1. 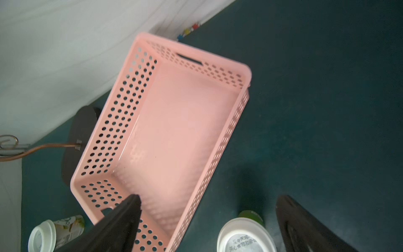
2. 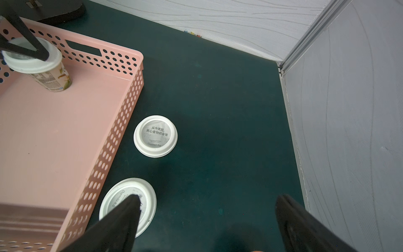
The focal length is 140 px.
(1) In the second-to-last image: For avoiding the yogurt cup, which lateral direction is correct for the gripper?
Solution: right
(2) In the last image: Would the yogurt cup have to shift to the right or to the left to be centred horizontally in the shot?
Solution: right
